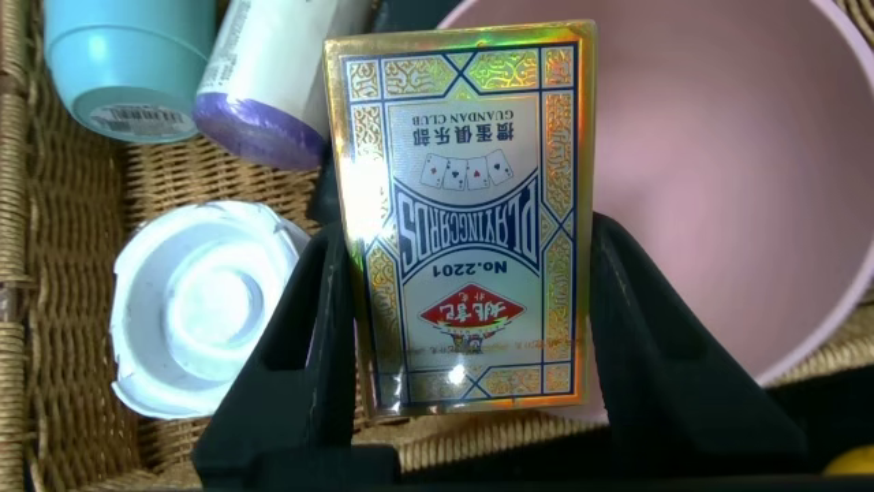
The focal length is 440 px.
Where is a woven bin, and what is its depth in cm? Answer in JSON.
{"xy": [86, 186], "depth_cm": 23.7}
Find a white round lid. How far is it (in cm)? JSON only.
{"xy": [205, 265], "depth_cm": 22.6}
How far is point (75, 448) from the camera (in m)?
0.192
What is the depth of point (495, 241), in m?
0.101
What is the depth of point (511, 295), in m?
0.105
